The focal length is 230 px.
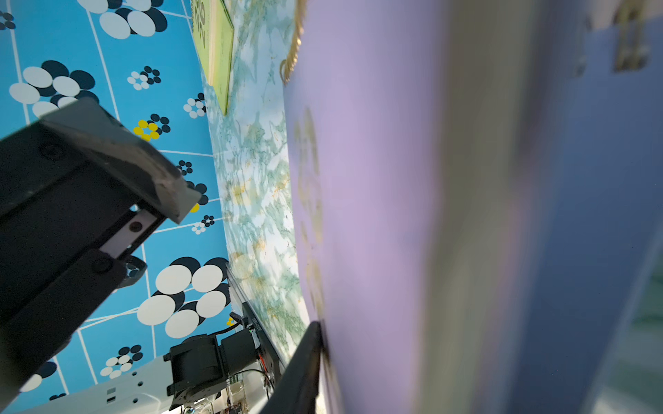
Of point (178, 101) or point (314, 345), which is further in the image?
point (178, 101)

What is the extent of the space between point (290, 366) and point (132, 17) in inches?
30.97

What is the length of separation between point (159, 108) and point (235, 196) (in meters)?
0.347

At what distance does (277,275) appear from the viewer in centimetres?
32.8

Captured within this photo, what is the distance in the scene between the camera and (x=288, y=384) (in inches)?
2.48

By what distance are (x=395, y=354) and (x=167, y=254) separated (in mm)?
732

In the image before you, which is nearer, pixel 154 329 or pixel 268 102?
pixel 268 102

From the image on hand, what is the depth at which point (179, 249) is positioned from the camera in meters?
0.630

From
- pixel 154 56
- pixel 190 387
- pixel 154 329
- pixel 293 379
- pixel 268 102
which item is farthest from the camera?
pixel 154 329

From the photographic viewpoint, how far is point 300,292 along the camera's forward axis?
26.3 cm

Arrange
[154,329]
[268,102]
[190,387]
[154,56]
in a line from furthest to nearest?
[154,329]
[154,56]
[190,387]
[268,102]

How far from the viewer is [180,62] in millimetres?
587

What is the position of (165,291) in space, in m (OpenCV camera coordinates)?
(-0.484, 0.223, 0.623)

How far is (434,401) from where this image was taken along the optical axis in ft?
0.273

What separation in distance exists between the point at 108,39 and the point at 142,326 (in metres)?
0.644

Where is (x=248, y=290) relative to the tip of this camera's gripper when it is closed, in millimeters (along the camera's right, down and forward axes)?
(-206, 126, 402)

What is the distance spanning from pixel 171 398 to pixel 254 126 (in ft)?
1.266

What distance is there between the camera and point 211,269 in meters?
0.686

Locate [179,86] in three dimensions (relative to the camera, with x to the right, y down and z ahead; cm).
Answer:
(-42.4, -28.1, 59.4)

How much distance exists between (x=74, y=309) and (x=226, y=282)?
684mm

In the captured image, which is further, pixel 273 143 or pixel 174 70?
pixel 174 70

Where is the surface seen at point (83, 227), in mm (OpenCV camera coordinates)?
(-133, 12, 118)

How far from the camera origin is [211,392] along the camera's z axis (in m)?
0.379

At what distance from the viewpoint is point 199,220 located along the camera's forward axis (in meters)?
0.650

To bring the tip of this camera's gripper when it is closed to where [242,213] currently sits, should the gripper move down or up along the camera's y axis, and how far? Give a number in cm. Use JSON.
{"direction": "up", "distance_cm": 3.3}

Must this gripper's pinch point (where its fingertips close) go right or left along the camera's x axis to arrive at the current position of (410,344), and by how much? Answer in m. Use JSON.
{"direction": "right", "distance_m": 0.022}

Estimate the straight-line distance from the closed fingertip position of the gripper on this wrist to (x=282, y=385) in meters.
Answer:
0.037
